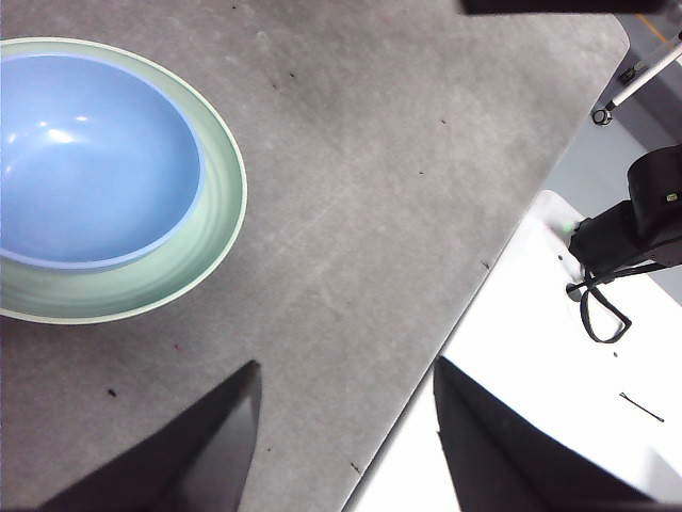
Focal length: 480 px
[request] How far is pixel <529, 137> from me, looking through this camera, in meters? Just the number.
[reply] 0.562
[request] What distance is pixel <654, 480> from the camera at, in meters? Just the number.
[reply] 0.435
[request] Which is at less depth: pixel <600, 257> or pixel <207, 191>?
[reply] pixel <207, 191>
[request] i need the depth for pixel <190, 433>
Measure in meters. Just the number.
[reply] 0.086
